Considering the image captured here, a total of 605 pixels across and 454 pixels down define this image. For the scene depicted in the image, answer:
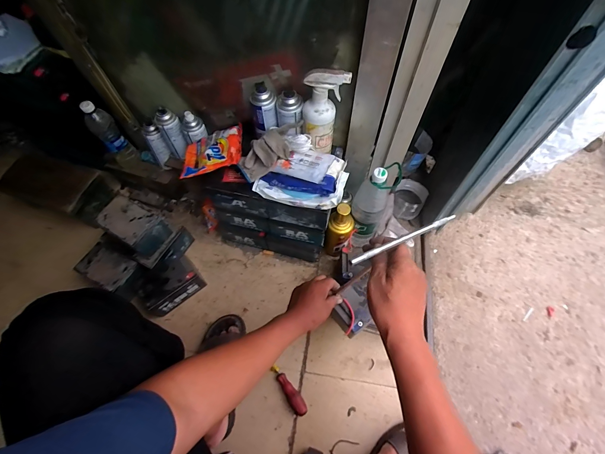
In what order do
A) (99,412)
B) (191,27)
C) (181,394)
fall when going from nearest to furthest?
1. (99,412)
2. (181,394)
3. (191,27)

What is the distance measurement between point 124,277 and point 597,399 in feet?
4.245

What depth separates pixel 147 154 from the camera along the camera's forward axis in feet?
2.915

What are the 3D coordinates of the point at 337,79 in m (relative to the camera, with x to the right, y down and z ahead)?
(0.066, -0.278, 0.542)

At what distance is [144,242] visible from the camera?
0.739 metres

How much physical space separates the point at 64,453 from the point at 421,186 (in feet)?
3.100

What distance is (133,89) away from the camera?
738 millimetres

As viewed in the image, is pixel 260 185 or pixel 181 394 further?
pixel 260 185

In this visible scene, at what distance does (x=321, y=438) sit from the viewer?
683mm

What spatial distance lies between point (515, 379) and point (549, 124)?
2.078 ft

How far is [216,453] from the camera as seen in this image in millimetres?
651

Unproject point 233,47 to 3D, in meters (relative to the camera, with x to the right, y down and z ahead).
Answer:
(-0.146, -0.382, 0.613)

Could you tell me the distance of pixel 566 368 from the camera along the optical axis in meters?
0.801

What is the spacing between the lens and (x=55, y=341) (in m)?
0.320

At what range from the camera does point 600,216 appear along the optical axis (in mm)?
1037

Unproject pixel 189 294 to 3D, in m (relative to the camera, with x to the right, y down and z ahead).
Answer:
(-0.320, 0.192, 0.817)

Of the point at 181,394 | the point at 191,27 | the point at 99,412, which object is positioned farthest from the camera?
the point at 191,27

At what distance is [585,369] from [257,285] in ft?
3.118

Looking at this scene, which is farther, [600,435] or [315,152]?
[600,435]

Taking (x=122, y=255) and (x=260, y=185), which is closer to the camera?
(x=260, y=185)

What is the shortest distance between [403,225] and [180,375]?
77.7 centimetres

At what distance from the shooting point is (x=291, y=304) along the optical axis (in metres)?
0.597

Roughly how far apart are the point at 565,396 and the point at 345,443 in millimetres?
620
